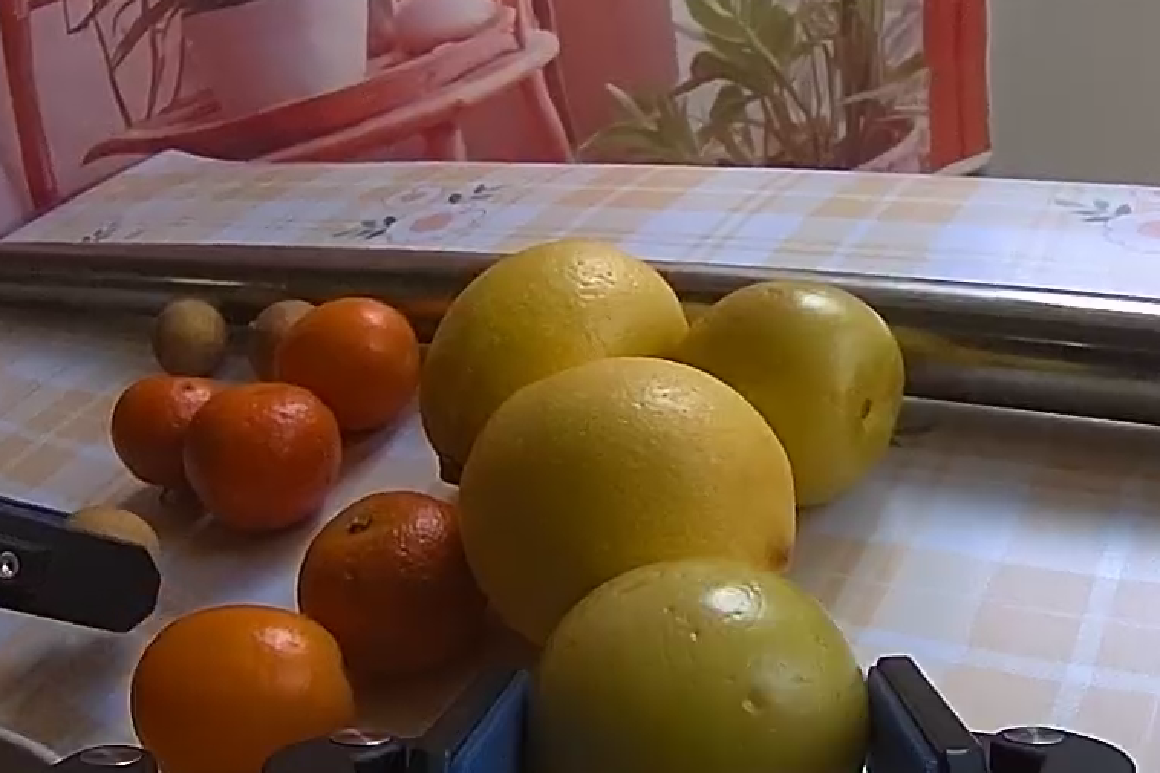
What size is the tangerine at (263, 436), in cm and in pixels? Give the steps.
True size: about 3.5 cm
Endpoints: (263, 383), (263, 531)
Apparent size = 531 - 383 = 148 px
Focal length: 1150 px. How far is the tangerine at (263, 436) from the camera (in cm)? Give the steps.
Distance = focal length * true size / apparent size = 1150 * 3.5 / 148 = 27.2 cm
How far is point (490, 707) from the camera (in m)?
0.121
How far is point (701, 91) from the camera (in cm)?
97.8
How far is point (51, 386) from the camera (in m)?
0.365
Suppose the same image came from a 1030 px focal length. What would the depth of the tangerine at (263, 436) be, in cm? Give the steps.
Distance = focal length * true size / apparent size = 1030 * 3.5 / 148 = 24.4 cm
